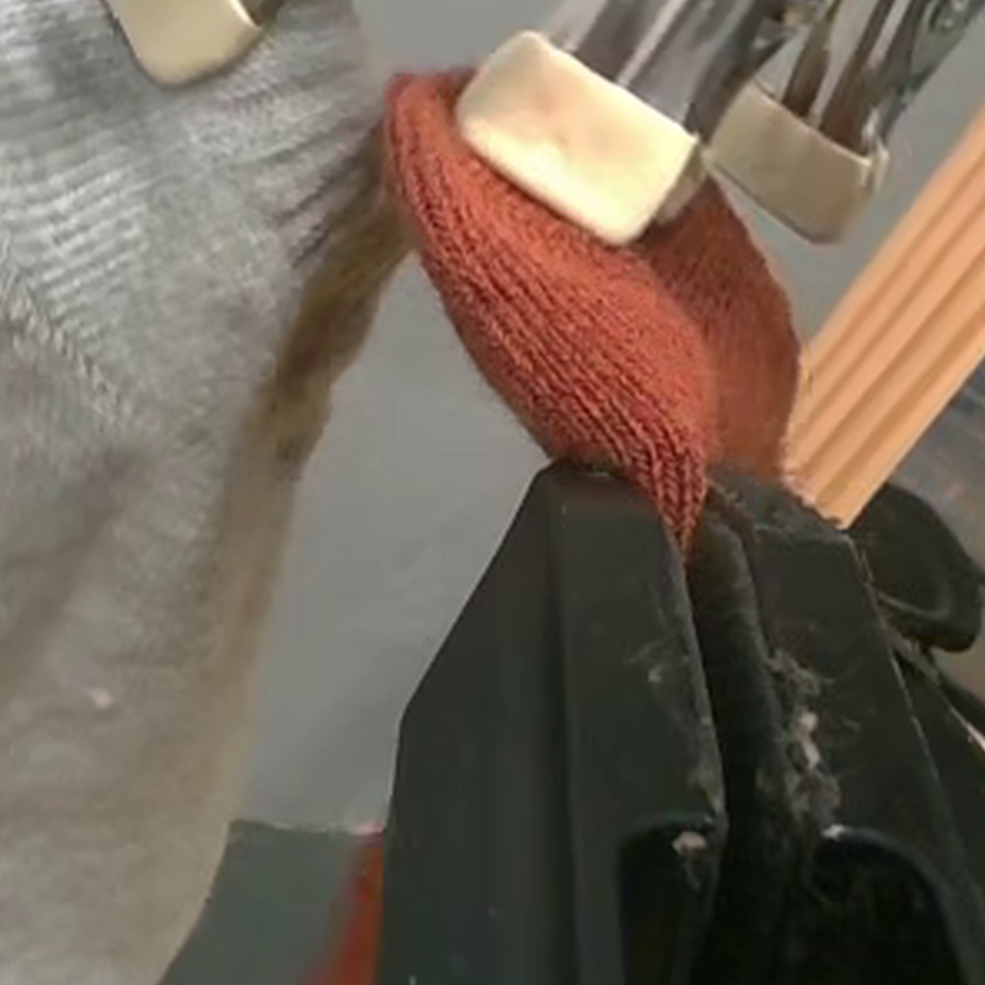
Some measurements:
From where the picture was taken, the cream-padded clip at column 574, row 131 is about 10 centimetres away.
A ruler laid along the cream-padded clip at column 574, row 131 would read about 2 centimetres.
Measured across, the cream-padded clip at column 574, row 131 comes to 1 centimetre.
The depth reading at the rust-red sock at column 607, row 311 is 9 centimetres.
